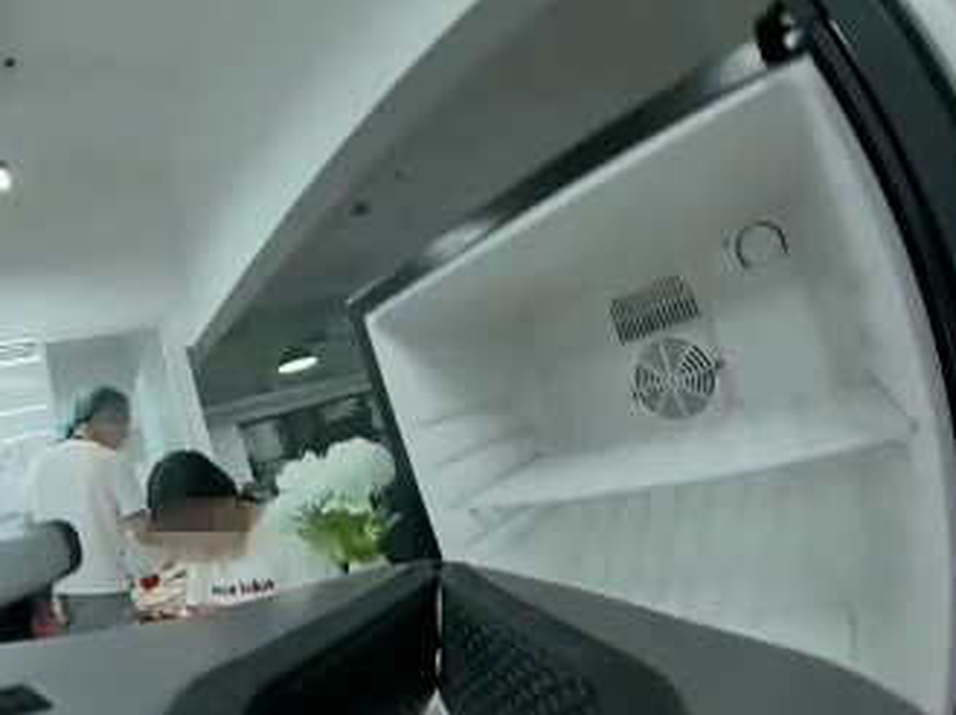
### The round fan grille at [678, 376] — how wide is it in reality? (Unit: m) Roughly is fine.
0.08 metres

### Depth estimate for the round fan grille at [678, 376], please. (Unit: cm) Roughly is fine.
41 centimetres

